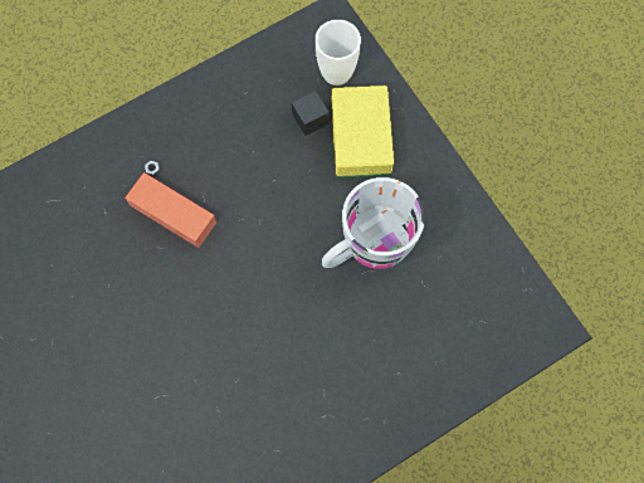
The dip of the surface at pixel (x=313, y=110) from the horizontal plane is 1°.
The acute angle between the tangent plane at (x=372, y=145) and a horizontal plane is 0°.
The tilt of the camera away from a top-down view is 17°.
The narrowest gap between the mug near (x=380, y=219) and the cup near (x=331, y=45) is 16 centimetres.
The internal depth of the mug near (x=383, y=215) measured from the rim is 8 centimetres.
